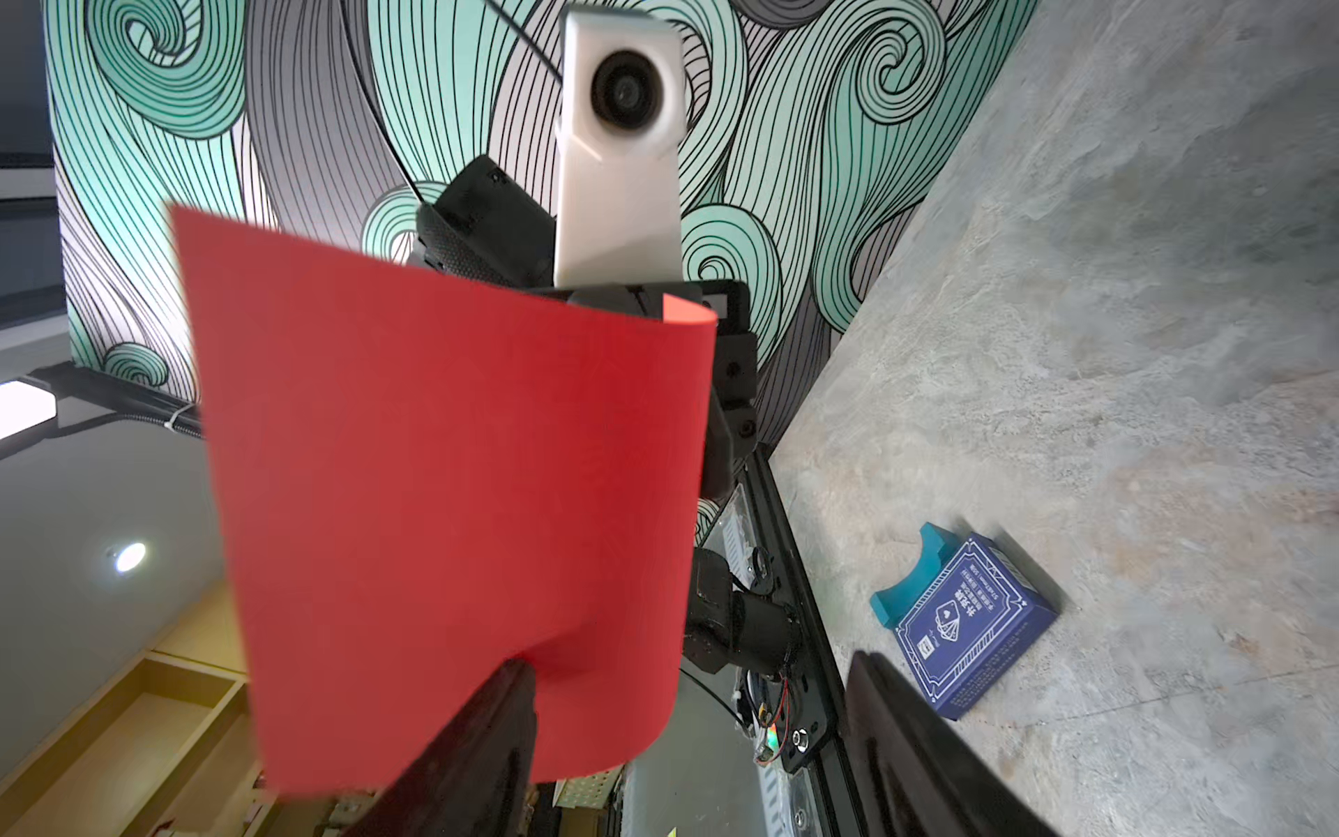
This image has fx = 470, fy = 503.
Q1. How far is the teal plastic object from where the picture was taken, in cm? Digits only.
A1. 34.6

